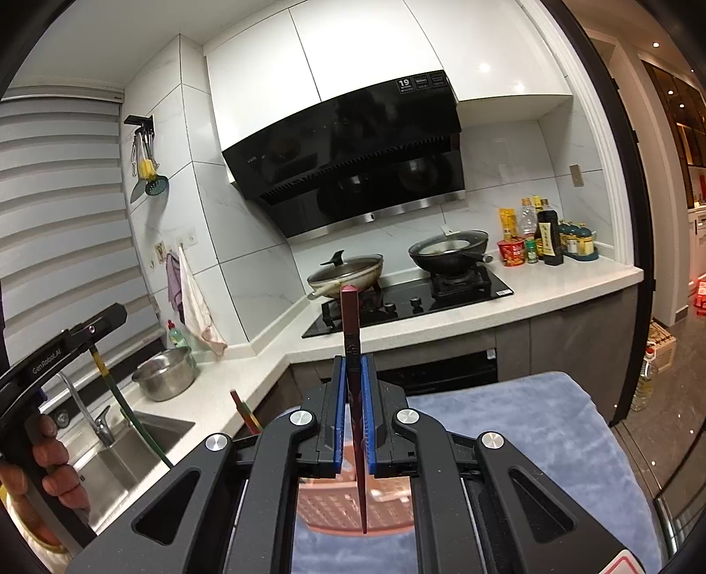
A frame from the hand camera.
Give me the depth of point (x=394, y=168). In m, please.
1.040 meters

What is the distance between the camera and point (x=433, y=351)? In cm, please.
79.2 centimeters

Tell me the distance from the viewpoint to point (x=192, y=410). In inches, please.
25.3 inches

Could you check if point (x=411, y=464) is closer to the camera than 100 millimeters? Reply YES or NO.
YES

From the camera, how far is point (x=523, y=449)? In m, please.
0.312 meters

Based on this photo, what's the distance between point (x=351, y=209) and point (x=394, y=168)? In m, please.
0.273 meters

